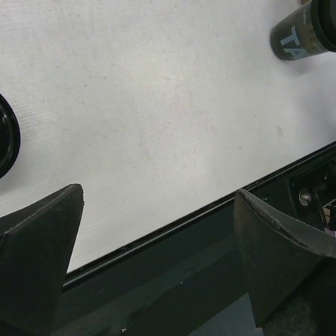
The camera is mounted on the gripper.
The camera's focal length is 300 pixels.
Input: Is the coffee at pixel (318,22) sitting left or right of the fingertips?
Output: right
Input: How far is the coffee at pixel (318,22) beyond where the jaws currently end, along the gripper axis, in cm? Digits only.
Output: 29.9
